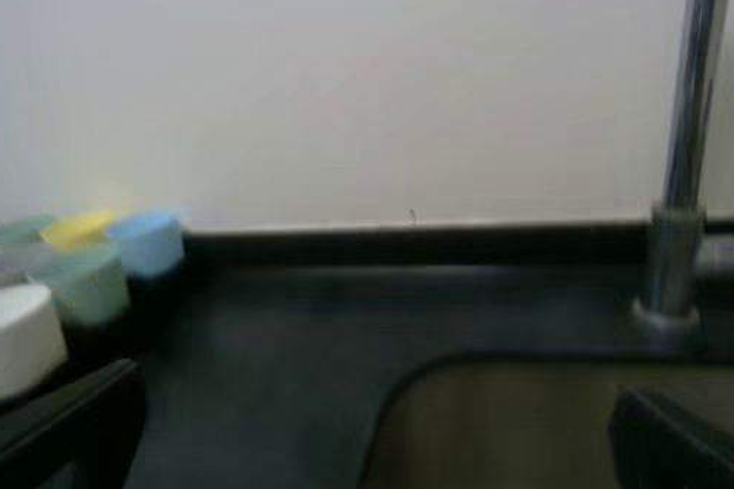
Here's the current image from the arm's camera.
> hmm, the faucet... left of my hand or right?
Right
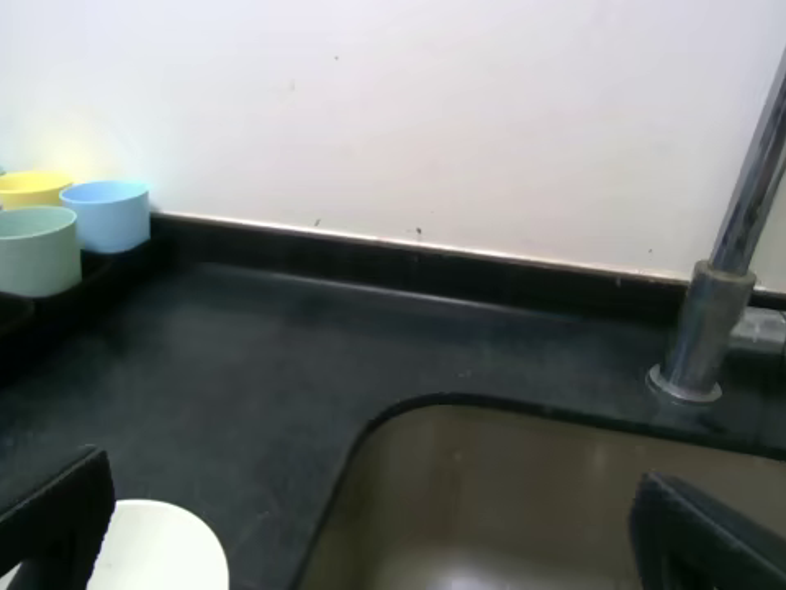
> hmm, the faucet... left of my hand or right?
Right
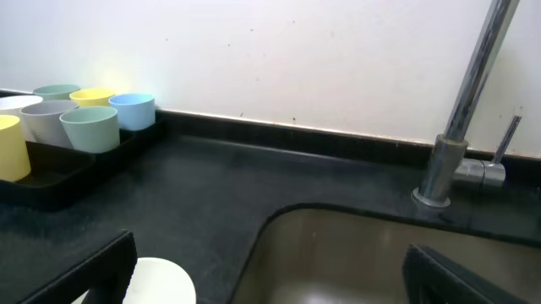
> hmm, the faucet @ (428, 194)... left of my hand or right?
Right
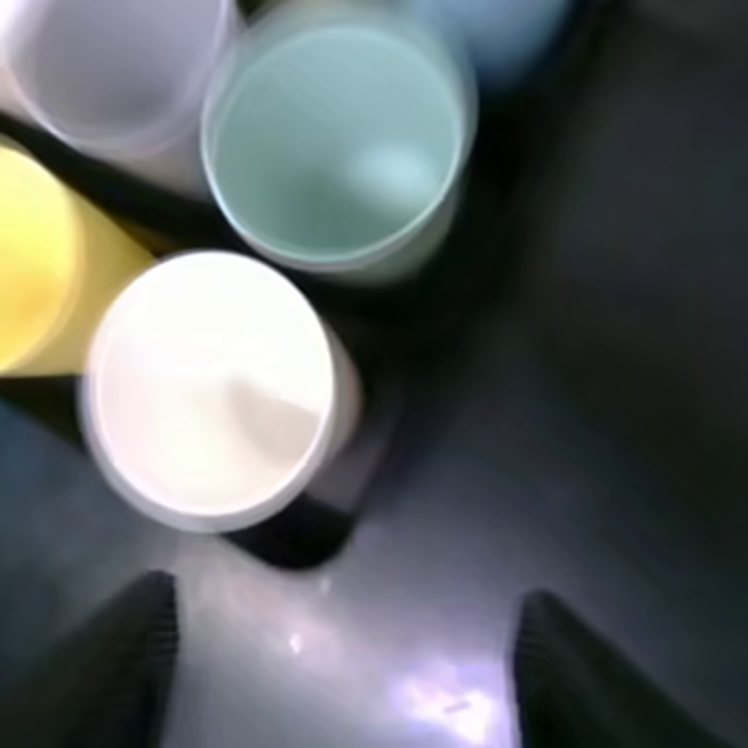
> hmm, the white cup @ (219, 402)... left of my hand or right?
Left
